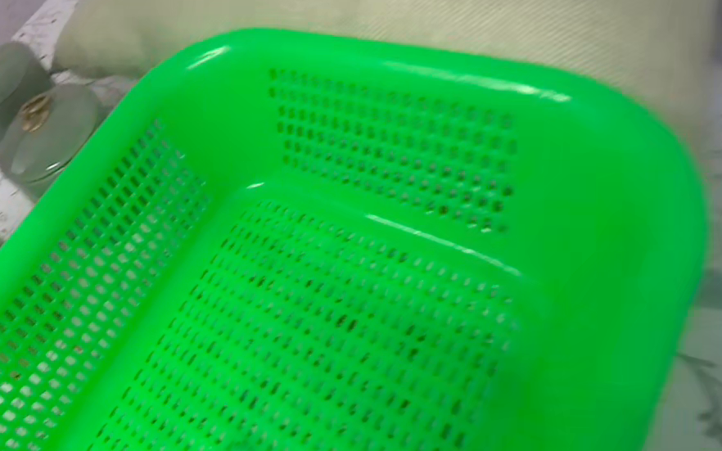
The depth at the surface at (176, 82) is 0.312 m.
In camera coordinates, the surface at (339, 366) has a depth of 0.302 m.
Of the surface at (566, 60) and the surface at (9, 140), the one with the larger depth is the surface at (9, 140).
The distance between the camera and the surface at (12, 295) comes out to 0.251 m.
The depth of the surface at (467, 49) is 0.278 m.
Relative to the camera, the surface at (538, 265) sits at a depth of 0.314 m.
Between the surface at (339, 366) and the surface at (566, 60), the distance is 0.168 m.
